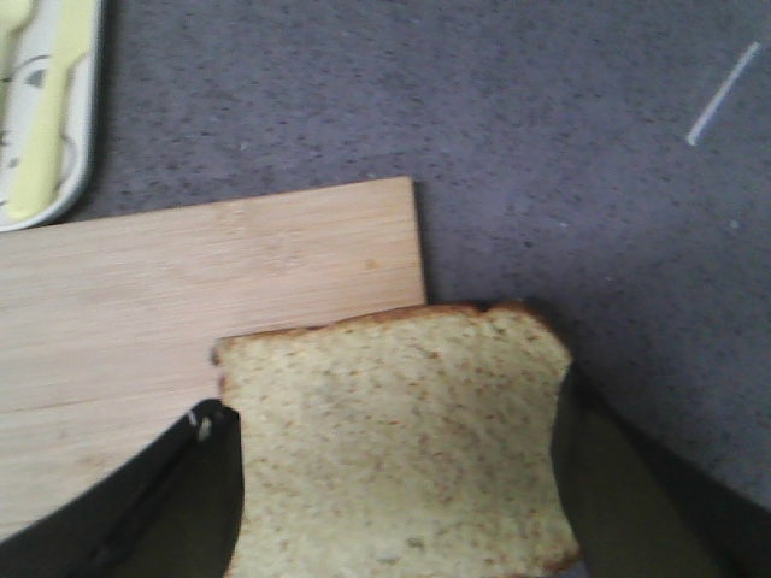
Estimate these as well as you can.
Identify whether the end effector should move up or down in the wrist image to point at the bread @ 392,440. Down.
how far ahead of the gripper tips is the bread @ 392,440 along its axis
Give it in centimetres. No need to be exact. Approx. 10 cm.
